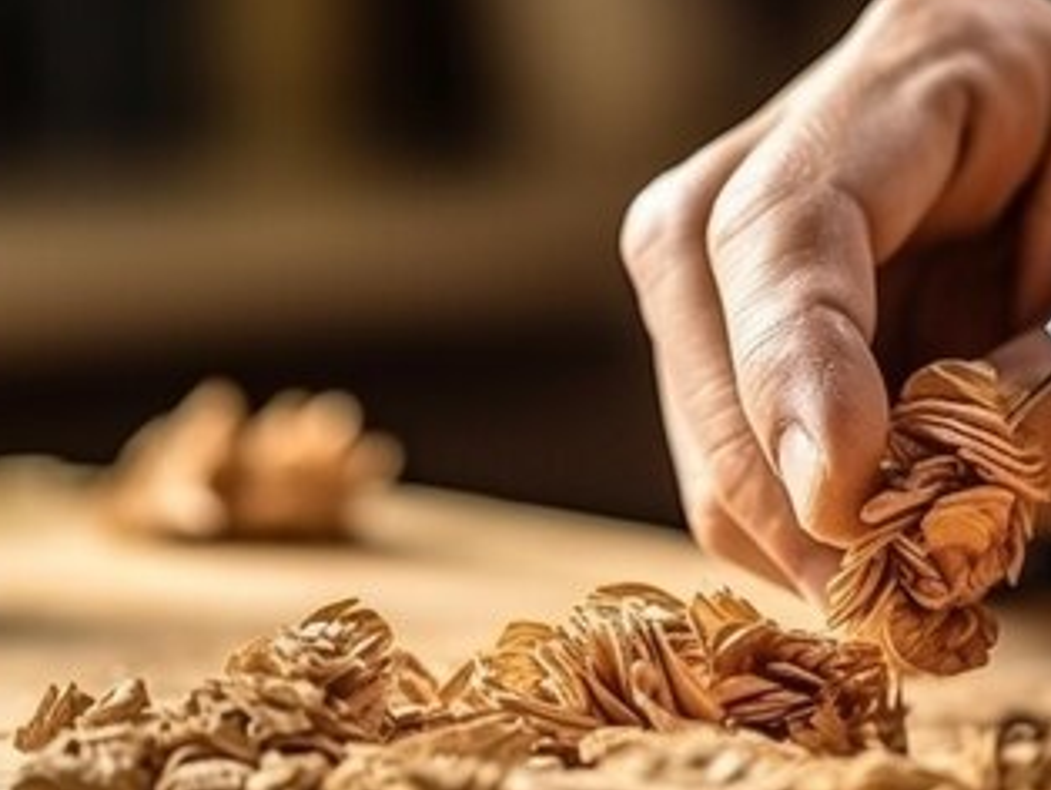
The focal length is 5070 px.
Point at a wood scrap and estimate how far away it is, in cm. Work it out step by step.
Location: (942, 520)
Opposite edges: (905, 664), (982, 363)
Size in pixels = √((982 - 905)² + (664 - 363)²) = 311 px
Real size ≈ 4.7 cm
Depth = focal length × real size / size in pixels = 5070 × 4.7 / 311 = 76.6 cm
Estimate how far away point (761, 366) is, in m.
0.78
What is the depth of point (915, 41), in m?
0.87
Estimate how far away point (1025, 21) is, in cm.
88.8
